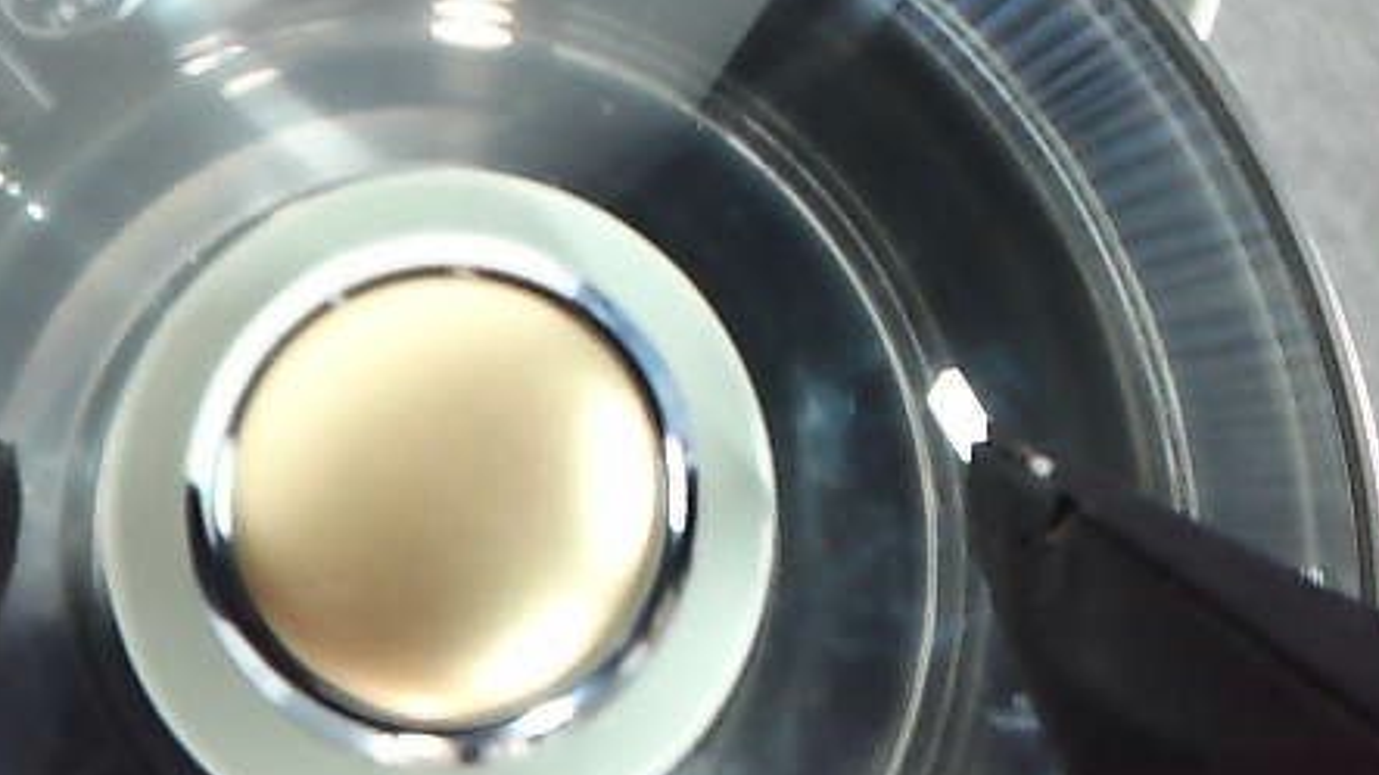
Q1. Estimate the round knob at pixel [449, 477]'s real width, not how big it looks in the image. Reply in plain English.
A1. Roughly 4.0 cm.

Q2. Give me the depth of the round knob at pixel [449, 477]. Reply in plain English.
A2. Roughly 12.8 cm.

